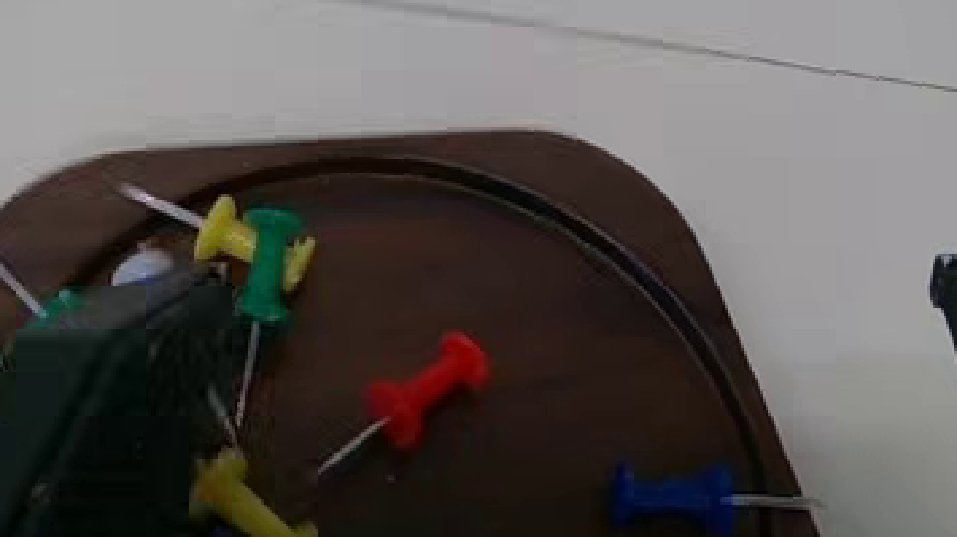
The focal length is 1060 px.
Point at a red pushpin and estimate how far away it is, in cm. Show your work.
Position in the image: (397, 403)
Edge pixels: (336, 466), (475, 342)
Span in the image = √((475 − 336)² + (466 − 342)²) = 186 px
True span ≈ 2.3 cm
Depth = focal length × true span ÷ span in the image = 1060 × 2.3 ÷ 186 = 13.1 cm
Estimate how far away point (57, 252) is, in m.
0.12
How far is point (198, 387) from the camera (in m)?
0.09
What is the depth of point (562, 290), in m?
0.14
